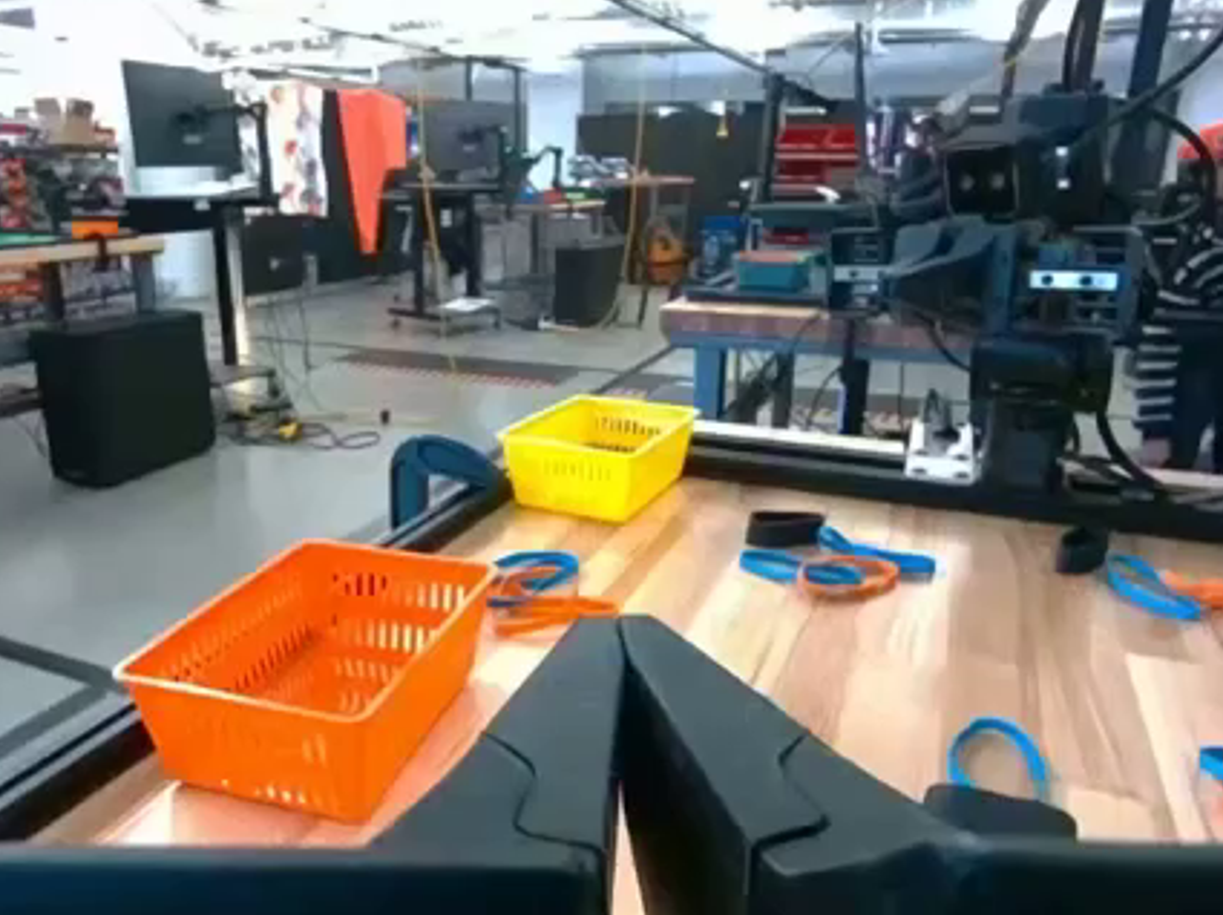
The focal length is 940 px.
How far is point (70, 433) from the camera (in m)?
3.42
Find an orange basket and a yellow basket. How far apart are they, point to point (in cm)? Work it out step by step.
Orange basket: at (312, 720), depth ≈ 35.0 cm
Yellow basket: at (562, 458), depth ≈ 67.8 cm
Difference across the image ≈ 15.2 cm
Depth difference = 67.8 − 35.0 = 32.8 cm
Straight-line distance = √(difference across the image² + depth difference²) = √(15.2² + 32.8²) = 36.2 cm
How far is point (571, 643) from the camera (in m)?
0.10
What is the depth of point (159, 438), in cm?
359.8
